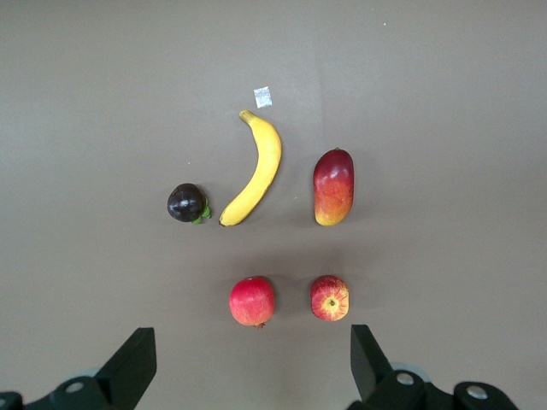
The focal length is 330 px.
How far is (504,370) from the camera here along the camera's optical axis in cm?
60.4

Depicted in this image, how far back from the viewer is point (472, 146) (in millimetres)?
528

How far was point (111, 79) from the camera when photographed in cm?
53.5

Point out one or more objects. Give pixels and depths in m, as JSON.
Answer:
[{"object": "small white scrap", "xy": [261, 96], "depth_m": 0.530}]

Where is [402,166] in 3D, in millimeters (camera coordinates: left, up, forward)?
(-206, 70, 540)

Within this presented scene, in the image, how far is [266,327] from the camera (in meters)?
0.611

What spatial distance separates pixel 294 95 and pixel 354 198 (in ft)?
0.639

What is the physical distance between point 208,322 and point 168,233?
0.598ft

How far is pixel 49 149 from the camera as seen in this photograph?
0.563 metres

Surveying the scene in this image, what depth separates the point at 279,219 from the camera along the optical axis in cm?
56.9

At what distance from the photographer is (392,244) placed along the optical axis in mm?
567

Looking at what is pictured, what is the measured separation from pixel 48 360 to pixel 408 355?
694 mm

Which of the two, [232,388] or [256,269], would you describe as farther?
[232,388]

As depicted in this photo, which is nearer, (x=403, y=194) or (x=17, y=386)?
(x=403, y=194)

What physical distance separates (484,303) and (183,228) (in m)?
0.547

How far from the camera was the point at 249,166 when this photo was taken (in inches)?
21.78

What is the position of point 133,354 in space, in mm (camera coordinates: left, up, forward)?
(55, -56, 126)

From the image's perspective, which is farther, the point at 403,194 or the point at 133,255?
the point at 133,255
